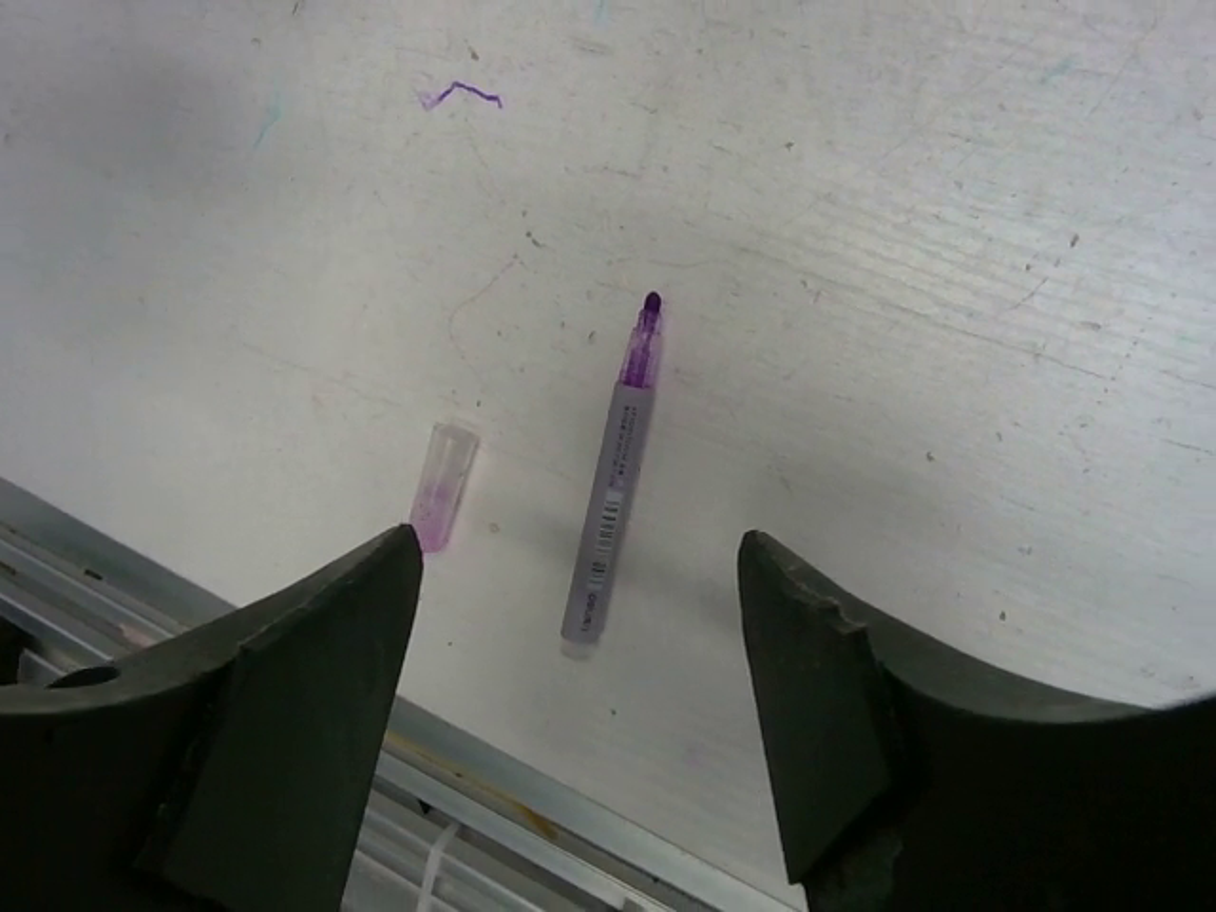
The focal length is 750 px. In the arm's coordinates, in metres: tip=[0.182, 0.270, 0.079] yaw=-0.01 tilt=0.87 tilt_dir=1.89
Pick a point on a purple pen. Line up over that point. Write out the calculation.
Purple pen: at (631, 407)
Spot straight below the gripper: (670, 508)
Offset right in the picture ≈ -0.009 m
Offset up in the picture ≈ 0.028 m
Picture right, in the arm's axes = (cos(yaw), sin(yaw)) = (cos(-0.01), sin(-0.01)) = (1.000, -0.010)
Picture up, in the arm's axes = (-sin(yaw), cos(yaw)) = (0.010, 1.000)
Move = offset right · picture right + offset up · picture up = -0.009 · (1.000, -0.010) + 0.028 · (0.010, 1.000) = (-0.009, 0.028) m
New position = tip + move = (0.182, 0.270) + (-0.009, 0.028) = (0.173, 0.298) m
Length of the move = √((-0.009)² + 0.028²) = 0.029 m
Already lined up (within 0.02 m)? 0.029 ≥ 0.02, so no
